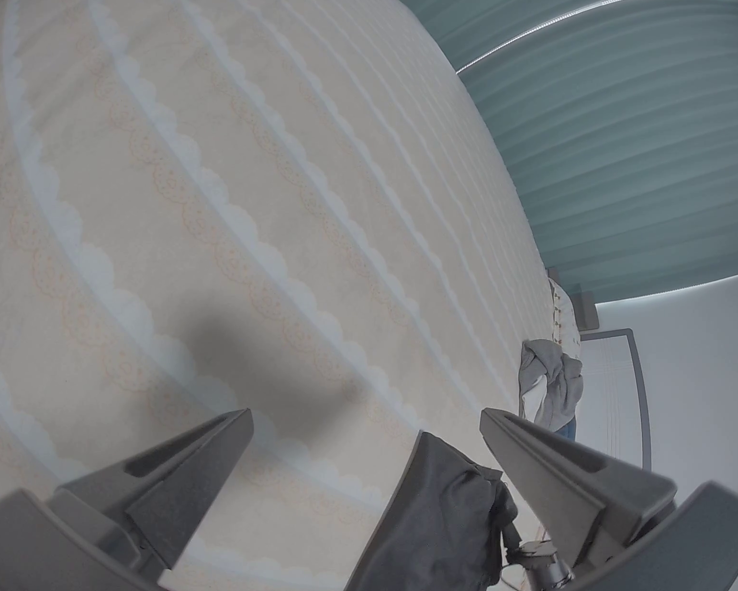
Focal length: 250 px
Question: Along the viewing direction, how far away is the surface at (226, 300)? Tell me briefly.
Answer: 12.1 centimetres.

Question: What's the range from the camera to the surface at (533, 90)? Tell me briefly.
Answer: Approximately 86.7 centimetres.

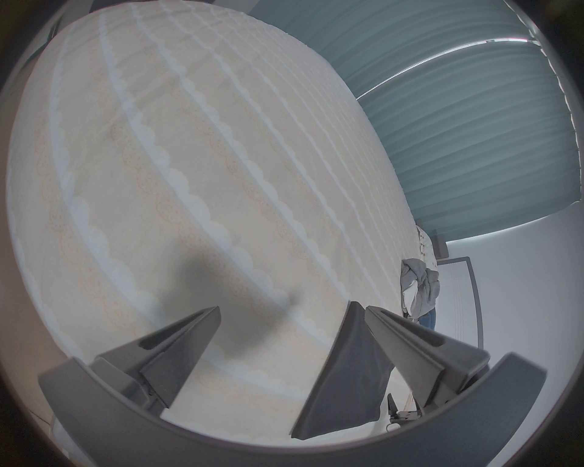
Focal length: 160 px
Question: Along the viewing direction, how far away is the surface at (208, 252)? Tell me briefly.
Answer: 11.6 centimetres.

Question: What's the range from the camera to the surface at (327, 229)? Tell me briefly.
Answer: Approximately 22.7 centimetres.

